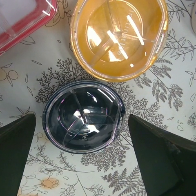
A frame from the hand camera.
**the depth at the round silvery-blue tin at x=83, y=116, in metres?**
0.144

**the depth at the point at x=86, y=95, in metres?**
0.139

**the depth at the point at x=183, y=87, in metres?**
0.173

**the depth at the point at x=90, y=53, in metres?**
0.126

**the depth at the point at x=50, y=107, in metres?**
0.135

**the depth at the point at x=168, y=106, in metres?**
0.179

